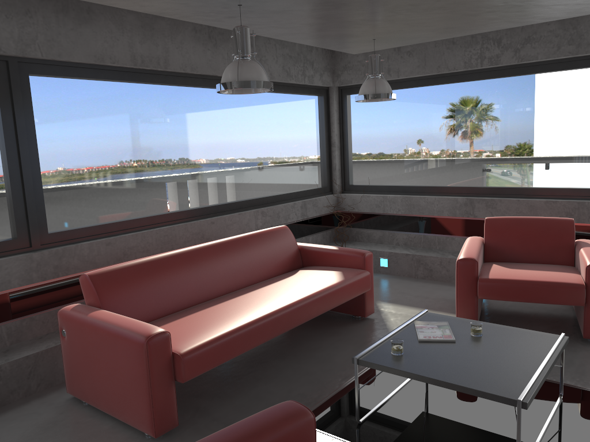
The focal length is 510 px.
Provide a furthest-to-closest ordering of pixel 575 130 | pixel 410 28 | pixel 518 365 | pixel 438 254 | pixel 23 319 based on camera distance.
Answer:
pixel 438 254 > pixel 575 130 > pixel 410 28 > pixel 23 319 > pixel 518 365

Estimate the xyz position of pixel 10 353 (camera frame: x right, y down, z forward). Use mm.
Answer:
(-2070, 965, 3713)

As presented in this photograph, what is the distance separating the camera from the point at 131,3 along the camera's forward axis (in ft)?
10.6

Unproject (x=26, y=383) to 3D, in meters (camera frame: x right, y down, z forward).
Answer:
(-1.93, 1.17, 3.67)

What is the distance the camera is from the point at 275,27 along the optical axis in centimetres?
412

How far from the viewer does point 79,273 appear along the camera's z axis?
4.28 meters

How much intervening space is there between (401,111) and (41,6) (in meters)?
4.34

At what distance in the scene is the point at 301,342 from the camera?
174 inches

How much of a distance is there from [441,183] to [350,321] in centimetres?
253

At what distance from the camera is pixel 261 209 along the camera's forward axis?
19.8 feet

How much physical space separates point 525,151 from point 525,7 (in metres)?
2.31

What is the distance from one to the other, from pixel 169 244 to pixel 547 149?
4.22 m

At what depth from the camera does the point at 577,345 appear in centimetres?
410

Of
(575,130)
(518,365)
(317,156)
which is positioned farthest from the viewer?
(317,156)

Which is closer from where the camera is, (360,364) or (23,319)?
(360,364)

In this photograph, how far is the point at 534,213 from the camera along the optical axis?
569 cm

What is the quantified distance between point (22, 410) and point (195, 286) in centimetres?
145

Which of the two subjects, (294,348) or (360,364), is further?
(294,348)

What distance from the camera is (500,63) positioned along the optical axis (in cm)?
567

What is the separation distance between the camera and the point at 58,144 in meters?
4.23

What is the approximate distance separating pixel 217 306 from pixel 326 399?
1079 millimetres

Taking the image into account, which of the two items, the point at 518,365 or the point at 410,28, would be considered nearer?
the point at 518,365

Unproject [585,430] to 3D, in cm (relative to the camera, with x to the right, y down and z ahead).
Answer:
(167, 121, 294)
